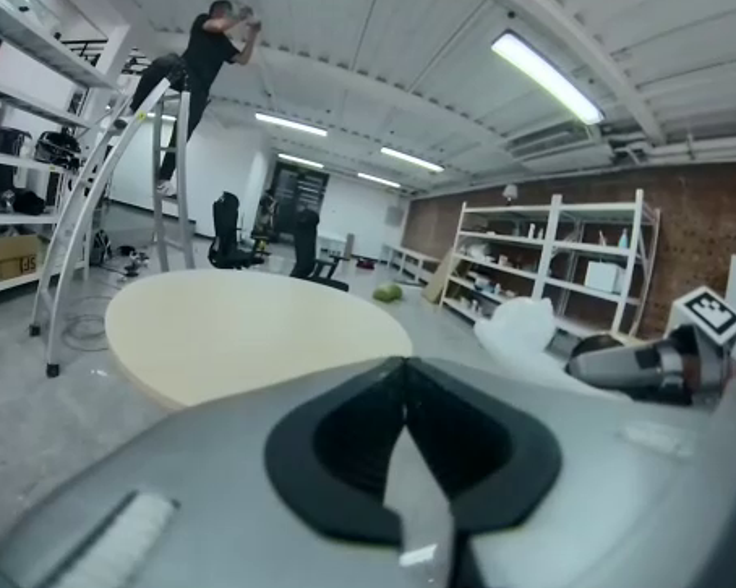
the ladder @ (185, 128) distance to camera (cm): 111
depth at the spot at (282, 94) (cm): 271
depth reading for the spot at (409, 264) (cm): 531
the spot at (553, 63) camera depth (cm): 83
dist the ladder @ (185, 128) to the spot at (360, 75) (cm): 189
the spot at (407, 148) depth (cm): 380
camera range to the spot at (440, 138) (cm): 308
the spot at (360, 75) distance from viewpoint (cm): 196
